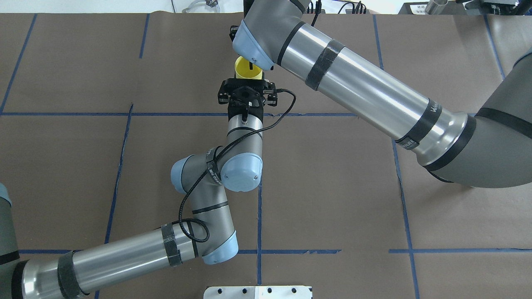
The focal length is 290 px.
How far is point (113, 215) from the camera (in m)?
0.788
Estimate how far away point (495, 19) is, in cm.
103.8
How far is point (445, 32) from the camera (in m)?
1.025
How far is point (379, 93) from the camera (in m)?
0.411
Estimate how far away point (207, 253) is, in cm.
56.8
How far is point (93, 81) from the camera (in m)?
0.935
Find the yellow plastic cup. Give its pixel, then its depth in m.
(243, 71), 0.739 m
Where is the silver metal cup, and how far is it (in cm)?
(433, 7), 107.7 cm
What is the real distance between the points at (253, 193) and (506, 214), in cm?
69.8
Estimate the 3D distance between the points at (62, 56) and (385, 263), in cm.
118.4
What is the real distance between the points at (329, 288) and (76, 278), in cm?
55.0
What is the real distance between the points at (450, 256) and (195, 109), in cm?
82.0
